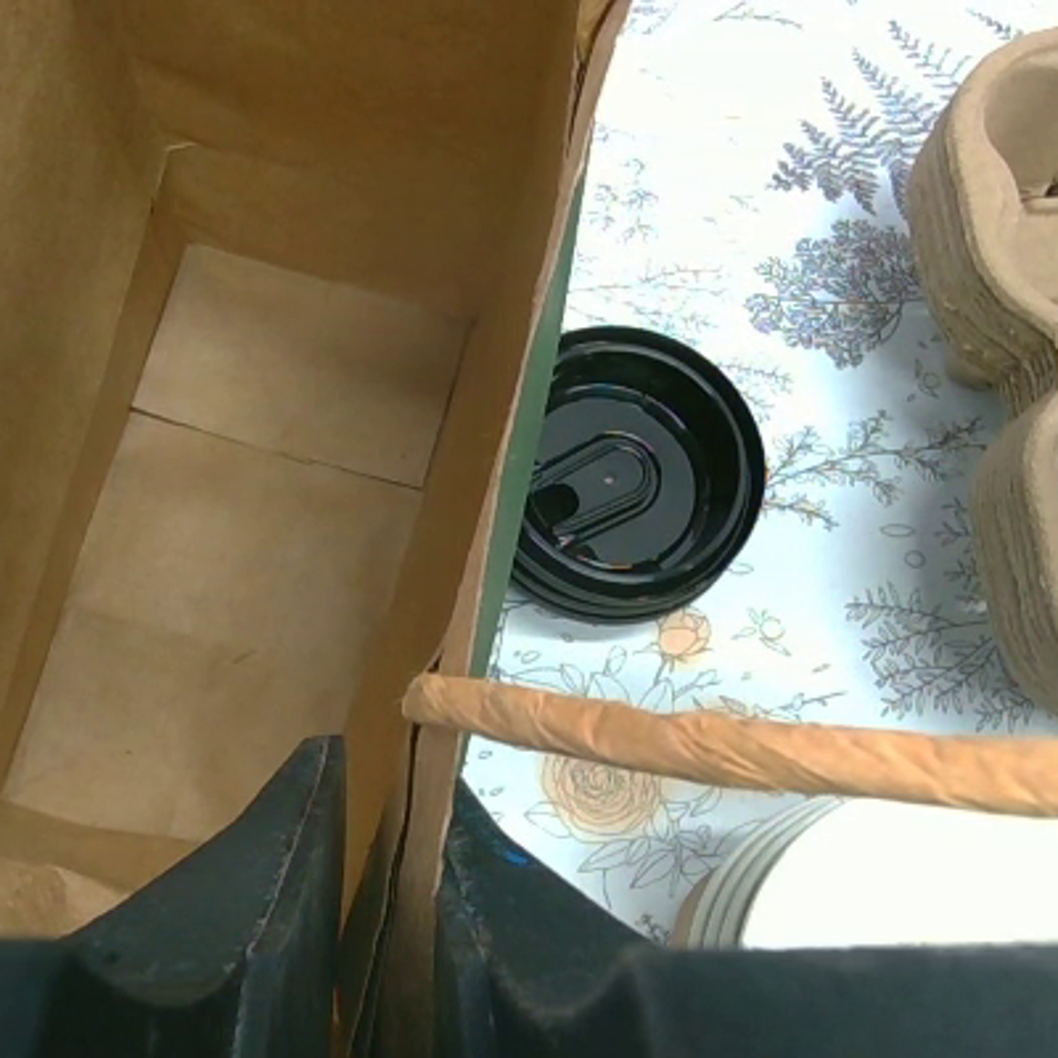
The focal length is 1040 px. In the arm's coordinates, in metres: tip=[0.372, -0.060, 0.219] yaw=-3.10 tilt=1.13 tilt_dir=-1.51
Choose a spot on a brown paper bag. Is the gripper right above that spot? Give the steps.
Brown paper bag: pixel (54, 355)
Where the gripper would land: (404, 853)
Gap right in the picture ~ -0.083 m
Gap up in the picture ~ 0.114 m
Picture right, in the arm's axes = (cos(yaw), sin(yaw)) = (cos(-3.10), sin(-3.10)) = (-0.999, -0.042)
Picture up, in the arm's axes = (-sin(yaw), cos(yaw)) = (0.042, -0.999)
Move = gap right * picture right + gap up * picture up = -0.083 * (-0.999, -0.042) + 0.114 * (0.042, -0.999) = (0.088, -0.110) m
New position = tip + move = (0.372, -0.060) + (0.088, -0.110) = (0.460, -0.170) m
Distance to move = sqrt(0.088**2 + (-0.110)**2) = 0.141 m
Lined up (within 0.02 m)? 0.141 >= 0.02, so no
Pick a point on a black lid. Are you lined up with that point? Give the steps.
Black lid: pixel (644, 509)
Where the gripper would land: (404, 853)
Gap right in the picture ~ 0.079 m
Gap up in the picture ~ 0.107 m
Picture right, in the arm's axes = (cos(yaw), sin(yaw)) = (cos(-3.10), sin(-3.10)) = (-0.999, -0.042)
Picture up, in the arm's axes = (-sin(yaw), cos(yaw)) = (0.042, -0.999)
Move = gap right * picture right + gap up * picture up = 0.079 * (-0.999, -0.042) + 0.107 * (0.042, -0.999) = (-0.074, -0.110) m
New position = tip + move = (0.372, -0.060) + (-0.074, -0.110) = (0.298, -0.170) m
Distance to move = sqrt((-0.074)**2 + (-0.110)**2) = 0.133 m
Lined up (within 0.02 m)? 0.133 >= 0.02, so no
